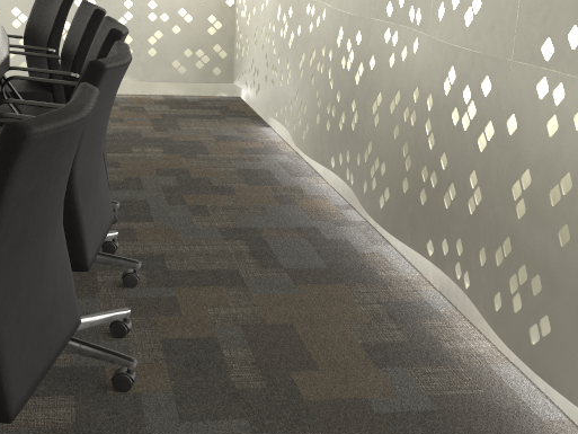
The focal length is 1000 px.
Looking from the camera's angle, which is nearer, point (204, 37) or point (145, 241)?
point (145, 241)

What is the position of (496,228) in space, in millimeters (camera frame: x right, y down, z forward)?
(519, 29, 2506)

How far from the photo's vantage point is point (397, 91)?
3.31 m

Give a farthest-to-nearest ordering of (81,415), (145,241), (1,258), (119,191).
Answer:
(119,191)
(145,241)
(81,415)
(1,258)

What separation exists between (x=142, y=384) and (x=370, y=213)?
4.56 ft

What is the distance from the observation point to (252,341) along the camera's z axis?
8.59 ft

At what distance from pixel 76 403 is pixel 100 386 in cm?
10

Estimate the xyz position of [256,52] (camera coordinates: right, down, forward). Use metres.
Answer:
(-0.18, -0.92, 5.71)

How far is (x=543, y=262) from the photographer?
2.24 m

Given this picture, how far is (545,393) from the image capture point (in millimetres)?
2386

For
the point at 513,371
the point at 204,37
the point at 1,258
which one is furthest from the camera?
the point at 204,37

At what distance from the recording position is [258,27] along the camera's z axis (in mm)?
5681

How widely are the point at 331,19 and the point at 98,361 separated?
6.83ft

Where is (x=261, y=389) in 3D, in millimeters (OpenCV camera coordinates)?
(-64, 406, 2331)

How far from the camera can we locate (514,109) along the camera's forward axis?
242cm

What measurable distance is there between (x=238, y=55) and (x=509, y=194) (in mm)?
4132

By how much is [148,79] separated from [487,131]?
13.1ft

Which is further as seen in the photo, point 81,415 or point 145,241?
point 145,241

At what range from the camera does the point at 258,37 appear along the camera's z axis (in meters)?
5.67

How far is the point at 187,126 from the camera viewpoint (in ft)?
18.2

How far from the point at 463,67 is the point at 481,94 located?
0.13m

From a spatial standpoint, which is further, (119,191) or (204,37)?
(204,37)

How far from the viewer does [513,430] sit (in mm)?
2196
